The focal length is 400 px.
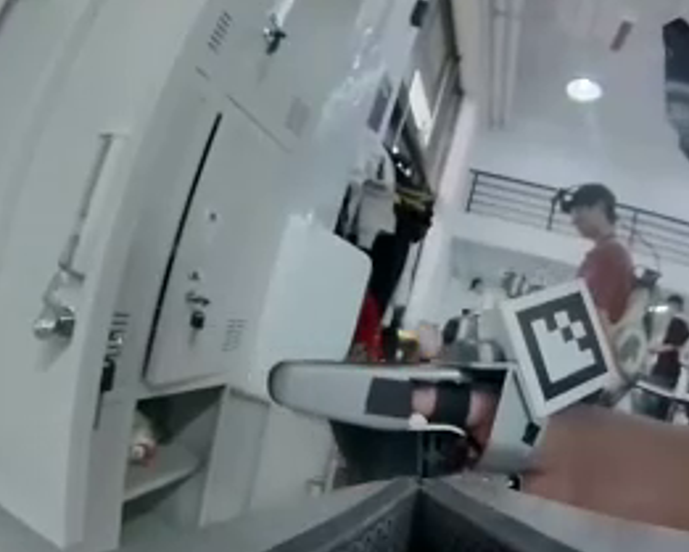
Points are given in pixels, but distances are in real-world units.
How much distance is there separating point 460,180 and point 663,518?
6.569 m

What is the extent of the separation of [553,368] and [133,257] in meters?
0.520

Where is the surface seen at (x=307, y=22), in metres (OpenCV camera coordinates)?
(-0.085, -0.502, 0.728)

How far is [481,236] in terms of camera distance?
20.434 ft

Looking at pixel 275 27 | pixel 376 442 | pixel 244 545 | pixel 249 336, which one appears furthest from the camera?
pixel 249 336

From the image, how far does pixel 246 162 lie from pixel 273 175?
3.64 inches

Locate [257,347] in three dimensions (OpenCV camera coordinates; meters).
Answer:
(-0.190, 0.153, 0.860)

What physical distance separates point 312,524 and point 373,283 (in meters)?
1.819

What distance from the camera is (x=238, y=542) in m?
0.072

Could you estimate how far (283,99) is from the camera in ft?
2.427

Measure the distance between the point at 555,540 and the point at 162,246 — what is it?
1.962 feet

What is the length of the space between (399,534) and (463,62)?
21.460ft

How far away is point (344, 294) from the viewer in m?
1.169

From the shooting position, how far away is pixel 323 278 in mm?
1002

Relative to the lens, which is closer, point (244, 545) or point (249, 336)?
point (244, 545)

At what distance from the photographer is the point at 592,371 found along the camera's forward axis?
0.194 metres

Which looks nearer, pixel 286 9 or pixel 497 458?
pixel 497 458

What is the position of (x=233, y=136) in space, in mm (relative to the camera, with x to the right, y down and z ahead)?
(-184, -228, 638)

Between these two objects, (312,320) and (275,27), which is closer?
(275,27)

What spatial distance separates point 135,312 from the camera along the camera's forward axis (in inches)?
21.56

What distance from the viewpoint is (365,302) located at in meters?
1.529

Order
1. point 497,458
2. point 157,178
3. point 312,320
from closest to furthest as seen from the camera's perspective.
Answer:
point 497,458, point 157,178, point 312,320

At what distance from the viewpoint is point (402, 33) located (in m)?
2.359
